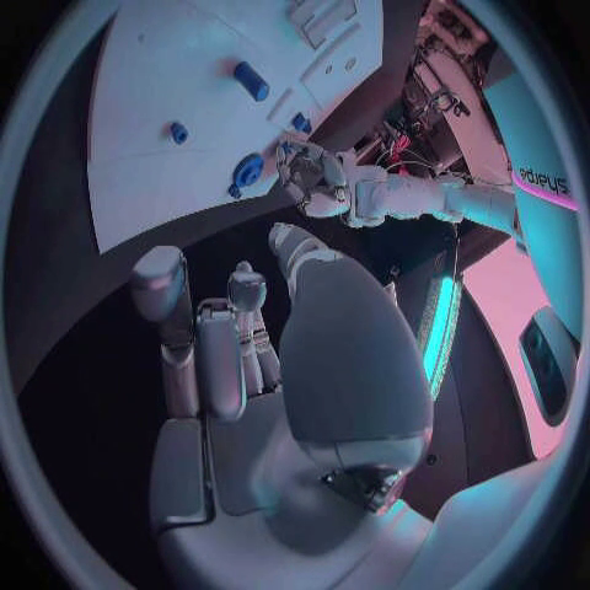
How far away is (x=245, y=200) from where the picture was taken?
1.232 feet

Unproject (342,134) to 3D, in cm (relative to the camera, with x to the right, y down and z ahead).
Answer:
(16.0, -39.5, 40.4)

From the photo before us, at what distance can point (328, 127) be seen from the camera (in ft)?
1.059

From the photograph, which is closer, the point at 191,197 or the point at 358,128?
the point at 191,197

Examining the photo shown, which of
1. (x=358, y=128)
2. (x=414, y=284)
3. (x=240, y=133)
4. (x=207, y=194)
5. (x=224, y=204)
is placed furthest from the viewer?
(x=414, y=284)

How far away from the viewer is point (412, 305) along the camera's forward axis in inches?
92.31

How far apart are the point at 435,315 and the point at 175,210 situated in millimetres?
781

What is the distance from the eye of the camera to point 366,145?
4.223 feet

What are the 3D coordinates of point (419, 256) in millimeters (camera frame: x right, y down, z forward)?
(2464, -585, 2552)

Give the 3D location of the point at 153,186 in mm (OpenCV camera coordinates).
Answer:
(-158, -100, 135)

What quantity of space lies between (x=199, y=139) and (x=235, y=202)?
0.207m

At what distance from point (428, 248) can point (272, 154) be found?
3565mm

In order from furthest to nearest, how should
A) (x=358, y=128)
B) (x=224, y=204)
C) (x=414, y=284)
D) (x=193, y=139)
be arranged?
(x=414, y=284) > (x=358, y=128) > (x=224, y=204) > (x=193, y=139)

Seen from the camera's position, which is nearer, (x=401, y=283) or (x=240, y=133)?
(x=240, y=133)

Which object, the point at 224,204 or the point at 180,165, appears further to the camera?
the point at 224,204

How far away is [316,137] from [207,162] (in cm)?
29.1

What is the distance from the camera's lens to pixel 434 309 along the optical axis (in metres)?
0.482

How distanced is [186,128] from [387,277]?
10.352 feet

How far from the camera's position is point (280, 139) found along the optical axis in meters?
0.256

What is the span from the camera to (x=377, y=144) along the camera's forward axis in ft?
4.189

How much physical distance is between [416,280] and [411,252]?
1.585ft

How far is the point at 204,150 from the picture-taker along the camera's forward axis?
0.160 metres

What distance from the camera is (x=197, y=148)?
5.82 inches
